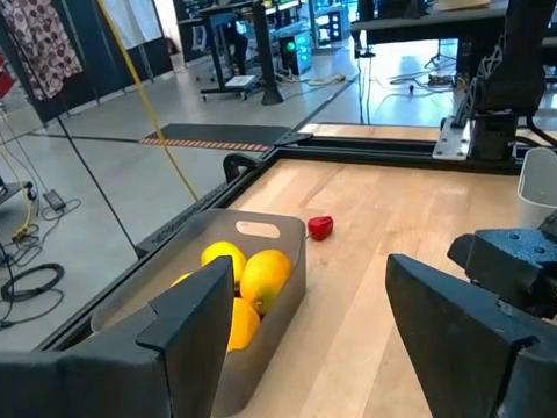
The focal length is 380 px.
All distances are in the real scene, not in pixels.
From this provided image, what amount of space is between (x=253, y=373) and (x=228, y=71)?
196.07 inches

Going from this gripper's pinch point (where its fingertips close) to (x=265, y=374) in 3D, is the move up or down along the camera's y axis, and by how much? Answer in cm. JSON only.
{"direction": "down", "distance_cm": 12.7}

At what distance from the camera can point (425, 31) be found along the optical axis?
1084mm

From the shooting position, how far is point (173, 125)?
3.94 meters

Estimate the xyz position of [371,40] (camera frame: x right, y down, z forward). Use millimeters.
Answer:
(294, -534, 1193)

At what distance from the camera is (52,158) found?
369.9 centimetres

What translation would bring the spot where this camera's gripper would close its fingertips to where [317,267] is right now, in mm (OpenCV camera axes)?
(37, 49, 336)

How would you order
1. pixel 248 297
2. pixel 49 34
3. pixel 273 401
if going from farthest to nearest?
pixel 49 34 > pixel 248 297 > pixel 273 401

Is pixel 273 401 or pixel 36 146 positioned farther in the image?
pixel 36 146

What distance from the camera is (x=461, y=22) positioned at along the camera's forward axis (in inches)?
40.04

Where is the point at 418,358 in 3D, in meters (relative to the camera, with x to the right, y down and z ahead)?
(0.032, 0.035, 0.087)

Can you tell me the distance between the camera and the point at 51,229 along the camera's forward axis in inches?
97.68

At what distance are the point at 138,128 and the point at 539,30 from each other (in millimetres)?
4088

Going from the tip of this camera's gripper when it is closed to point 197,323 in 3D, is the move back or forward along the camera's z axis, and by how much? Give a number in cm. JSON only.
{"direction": "back", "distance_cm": 3.6}

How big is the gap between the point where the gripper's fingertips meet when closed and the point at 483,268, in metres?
0.19

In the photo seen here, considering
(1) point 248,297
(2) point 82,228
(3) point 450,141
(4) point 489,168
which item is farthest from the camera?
(2) point 82,228

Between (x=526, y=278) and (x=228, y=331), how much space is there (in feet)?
0.65

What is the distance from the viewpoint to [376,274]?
0.42 m

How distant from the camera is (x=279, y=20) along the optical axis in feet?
15.01

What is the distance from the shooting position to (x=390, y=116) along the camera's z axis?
3185mm

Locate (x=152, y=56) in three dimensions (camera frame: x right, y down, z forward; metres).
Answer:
(-1.857, -2.244, 5.508)

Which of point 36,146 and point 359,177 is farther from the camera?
point 36,146

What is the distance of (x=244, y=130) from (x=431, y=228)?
3.12m

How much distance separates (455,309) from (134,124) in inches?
179.66

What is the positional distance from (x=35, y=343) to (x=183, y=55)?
472.2 centimetres

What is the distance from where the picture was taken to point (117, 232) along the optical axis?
7.566ft

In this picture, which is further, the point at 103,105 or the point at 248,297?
the point at 103,105
